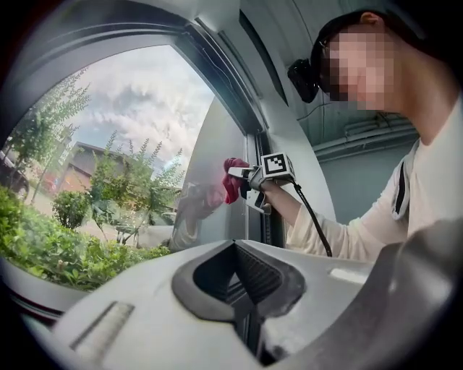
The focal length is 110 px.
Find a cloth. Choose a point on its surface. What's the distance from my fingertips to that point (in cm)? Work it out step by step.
Where the fingertips would meet: at (239, 235), depth ≈ 11.0 cm
Cloth: at (232, 186), depth ≈ 34.8 cm
Forward = object depth - fingertip depth = 34.8 - 11.0 = 23.8 cm
Right of the fingertips ≈ -0.6 cm
Down from the fingertips ≈ -5.1 cm
Straight-line distance = sqrt(forward^2 + right^2 + down^2) = sqrt(23.8^2 + (-0.6)^2 + (-5.1)^2) = 24.3 cm
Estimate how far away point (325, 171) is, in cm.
162.8
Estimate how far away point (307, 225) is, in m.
0.23
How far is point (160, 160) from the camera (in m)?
2.08
